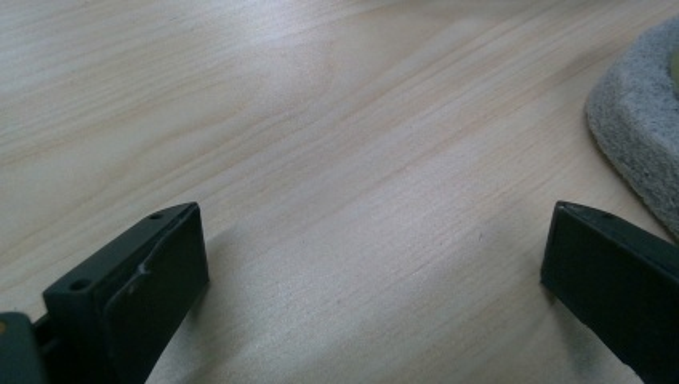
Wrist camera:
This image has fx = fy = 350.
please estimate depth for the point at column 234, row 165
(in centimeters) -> Its depth is about 11.1 cm.
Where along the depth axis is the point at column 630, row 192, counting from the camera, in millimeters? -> Around 108 mm.
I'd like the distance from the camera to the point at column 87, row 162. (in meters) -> That's 0.112 m.
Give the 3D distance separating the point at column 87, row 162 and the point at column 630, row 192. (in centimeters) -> Close to 17.3 cm.
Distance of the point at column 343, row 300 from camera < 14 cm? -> Yes.
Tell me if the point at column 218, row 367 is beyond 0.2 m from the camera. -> No.
